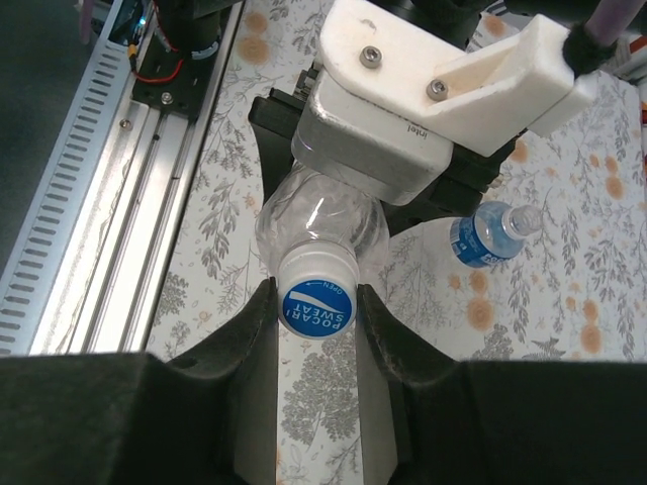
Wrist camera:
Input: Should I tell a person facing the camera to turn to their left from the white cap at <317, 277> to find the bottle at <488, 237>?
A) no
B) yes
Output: B)
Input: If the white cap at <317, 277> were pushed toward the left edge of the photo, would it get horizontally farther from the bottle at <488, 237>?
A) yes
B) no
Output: A)
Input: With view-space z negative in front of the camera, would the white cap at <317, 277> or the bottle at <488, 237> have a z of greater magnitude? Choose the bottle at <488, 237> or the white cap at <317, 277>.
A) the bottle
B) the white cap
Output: A)
